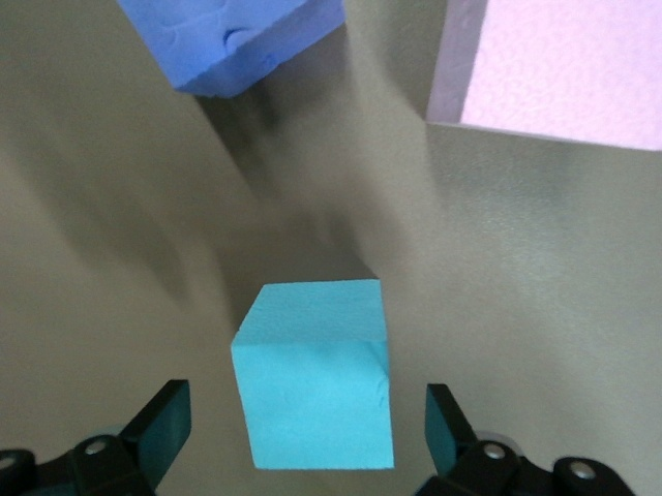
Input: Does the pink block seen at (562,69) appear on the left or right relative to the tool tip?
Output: Right
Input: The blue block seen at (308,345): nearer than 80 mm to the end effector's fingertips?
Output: Yes
